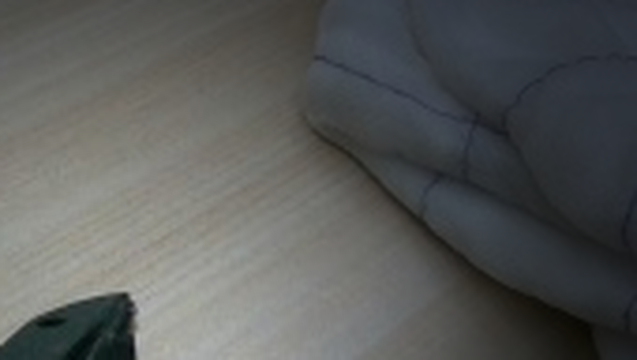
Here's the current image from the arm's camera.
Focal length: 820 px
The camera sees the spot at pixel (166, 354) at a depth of 139 mm.
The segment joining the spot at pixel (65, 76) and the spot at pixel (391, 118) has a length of 69 mm.
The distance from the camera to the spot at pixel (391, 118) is 162 mm.
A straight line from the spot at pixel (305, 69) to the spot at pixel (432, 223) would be 49 mm long.
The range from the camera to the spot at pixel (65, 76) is 177 mm.
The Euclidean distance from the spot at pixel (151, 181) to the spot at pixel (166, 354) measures 38 mm.
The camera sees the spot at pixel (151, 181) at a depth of 162 mm.
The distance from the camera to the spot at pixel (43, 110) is 170 mm.
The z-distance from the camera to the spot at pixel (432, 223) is 161 mm.
